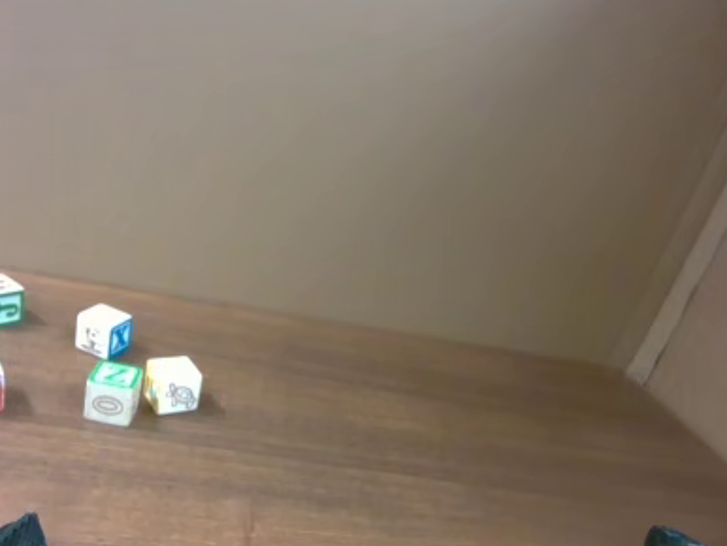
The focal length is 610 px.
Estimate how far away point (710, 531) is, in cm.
47.9
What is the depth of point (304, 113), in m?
0.564
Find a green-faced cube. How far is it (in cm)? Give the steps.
Location: (115, 379)
Edge pixels: (108, 421), (118, 364)
Apparent size = sqrt((118 - 108)**2 + (421 - 364)**2) = 58 px
Real size ~ 3.9 cm
Distance = focal length * real size / apparent size = 610 * 3.9 / 58 = 41.0 cm
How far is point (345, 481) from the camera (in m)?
0.418
